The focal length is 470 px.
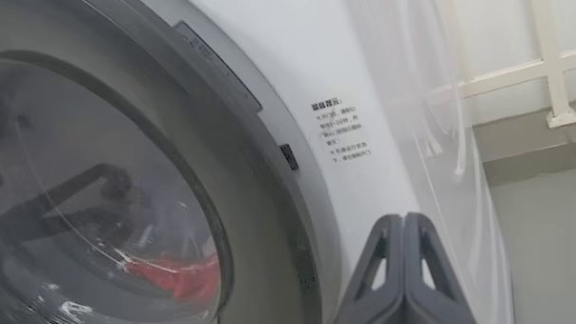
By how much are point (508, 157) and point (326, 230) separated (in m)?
0.785

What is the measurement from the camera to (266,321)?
35.9 cm

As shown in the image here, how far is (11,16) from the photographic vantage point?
34.1 cm

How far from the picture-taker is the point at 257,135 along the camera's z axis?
11.49 inches

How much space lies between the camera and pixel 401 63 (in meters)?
0.367

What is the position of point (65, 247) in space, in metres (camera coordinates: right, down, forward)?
(-0.239, 0.093, 0.568)

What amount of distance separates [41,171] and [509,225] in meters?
0.777

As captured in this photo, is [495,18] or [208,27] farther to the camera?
[495,18]

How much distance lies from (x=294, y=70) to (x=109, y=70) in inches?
4.64

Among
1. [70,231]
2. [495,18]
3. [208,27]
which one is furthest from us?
[495,18]

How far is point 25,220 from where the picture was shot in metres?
0.545

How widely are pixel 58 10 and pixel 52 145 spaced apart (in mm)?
199

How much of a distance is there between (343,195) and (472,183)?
10.78 inches

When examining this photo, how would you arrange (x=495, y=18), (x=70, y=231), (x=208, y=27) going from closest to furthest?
(x=208, y=27), (x=70, y=231), (x=495, y=18)

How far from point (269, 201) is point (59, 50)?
0.173 metres

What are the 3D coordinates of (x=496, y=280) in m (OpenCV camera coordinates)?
(0.264, 0.155, 0.565)

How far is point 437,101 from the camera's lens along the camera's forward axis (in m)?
0.461

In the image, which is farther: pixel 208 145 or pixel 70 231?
pixel 70 231

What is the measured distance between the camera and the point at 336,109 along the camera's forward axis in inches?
12.23

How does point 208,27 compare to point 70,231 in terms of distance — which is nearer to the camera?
point 208,27

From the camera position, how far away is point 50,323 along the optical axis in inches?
20.62

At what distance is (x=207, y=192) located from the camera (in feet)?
1.112

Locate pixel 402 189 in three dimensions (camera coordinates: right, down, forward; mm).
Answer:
(79, 20, 319)
